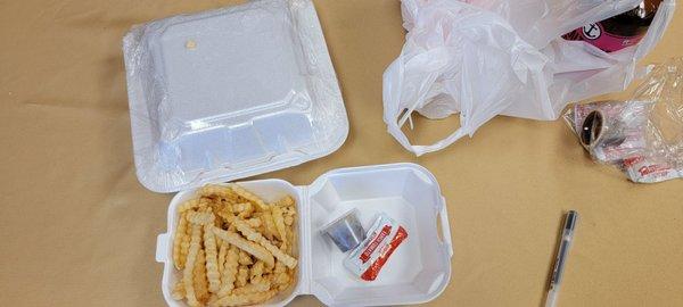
Operator: I need the width of the golden fry at (x=212, y=259). Report lengths in m.
Robot: 0.012 m.
Operator: How wide is the plastic sauce cup at (x=345, y=231), so I know how far to open the claw? Report lengths in m.
Robot: 0.048 m.
Operator: Quick one: depth of the red ketchup packet at (x=376, y=248)? Report lengths in m.
Robot: 0.698 m.
Operator: What's the camera depth reading for the plastic sauce cup at (x=345, y=231)? Report lengths in m.
Robot: 0.710 m.
Operator: How much does the red ketchup packet at (x=376, y=248) measure along its longest side? Report lengths in m.
Robot: 0.075 m.
Operator: how far away is the golden fry at (x=212, y=259) from the camera in this shot
Report lengths in m.
Robot: 0.649 m.
